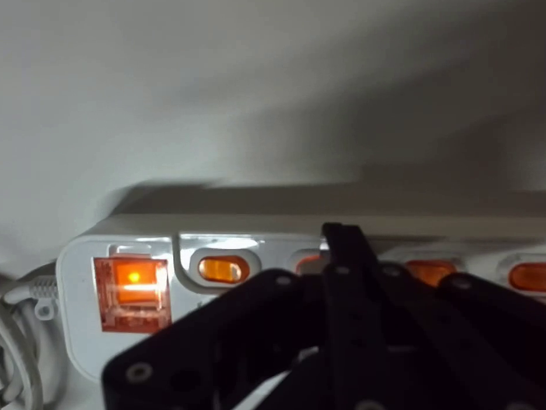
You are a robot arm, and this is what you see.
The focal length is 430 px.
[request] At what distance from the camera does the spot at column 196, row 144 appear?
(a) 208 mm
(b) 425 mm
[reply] a
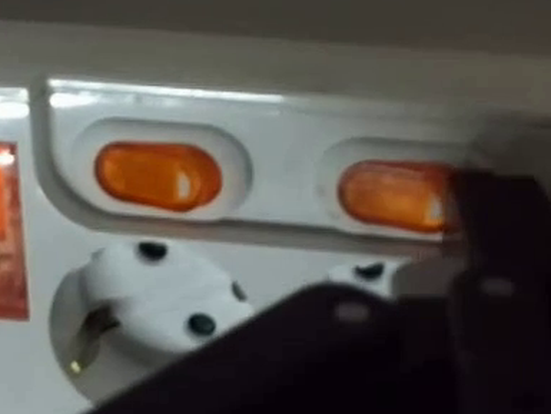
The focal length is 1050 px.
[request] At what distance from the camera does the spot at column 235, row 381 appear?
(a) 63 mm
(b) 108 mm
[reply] b
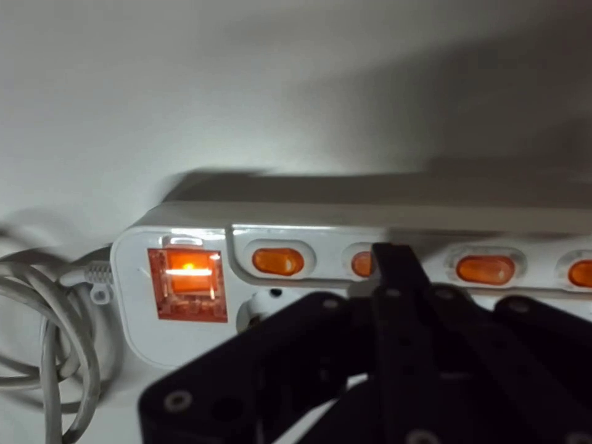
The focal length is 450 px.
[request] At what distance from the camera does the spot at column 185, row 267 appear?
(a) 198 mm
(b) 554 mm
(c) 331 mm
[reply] a
